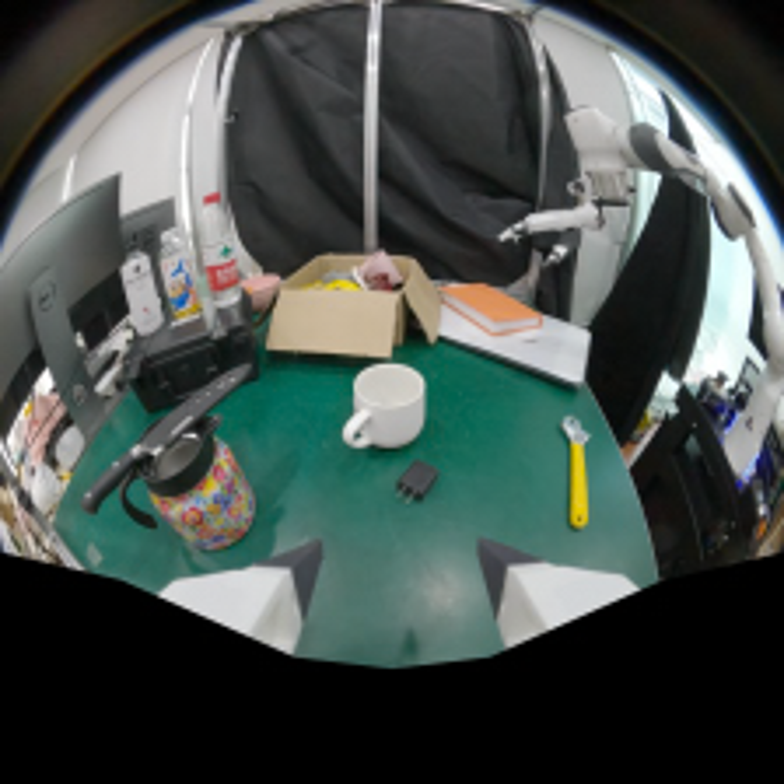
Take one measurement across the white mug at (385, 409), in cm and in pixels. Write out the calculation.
Physical size ≈ 10.9 cm
Endpoints: (385, 365), (385, 446)
Apparent size = 446 − 365 = 81 px
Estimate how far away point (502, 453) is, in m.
0.40
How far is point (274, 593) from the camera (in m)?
0.07
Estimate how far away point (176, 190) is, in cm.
101.9
